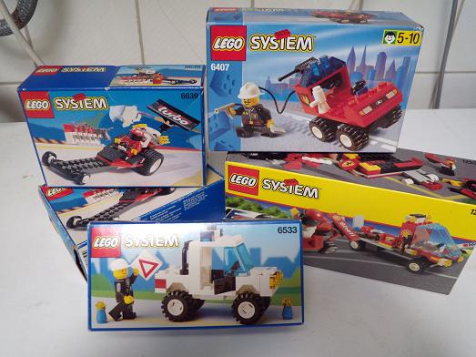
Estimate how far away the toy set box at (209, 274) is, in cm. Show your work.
Edge pixels: (88, 275), (302, 273)
Real span ≈ 16.0 cm
Apparent span = √((302 - 88)² + (275 - 273)²) = 214 px
Focal length ≈ 380 px
Depth = focal length · real span / apparent span = 380 · 16.0 / 214 = 28.4 cm
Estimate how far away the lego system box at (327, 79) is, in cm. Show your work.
Edge pixels: (206, 78), (413, 80)
Real span ≈ 16.5 cm
Apparent span = √((413 - 206)² + (80 - 78)²) = 207 px
Depth = focal length · real span / apparent span = 380 · 16.5 / 207 = 30.3 cm
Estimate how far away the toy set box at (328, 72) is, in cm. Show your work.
Edge pixels: (206, 76), (413, 78)
Real span ≈ 16.6 cm
Apparent span = √((413 - 206)² + (78 - 76)²) = 207 px
Depth = focal length · real span / apparent span = 380 · 16.6 / 207 = 30.5 cm
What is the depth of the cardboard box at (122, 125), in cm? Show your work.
Edge pixels: (25, 121), (204, 119)
Real span ≈ 16.1 cm
Apparent span = √((204 - 25)² + (121 - 119)²) = 179 px
Depth = focal length · real span / apparent span = 380 · 16.1 / 179 = 34.2 cm
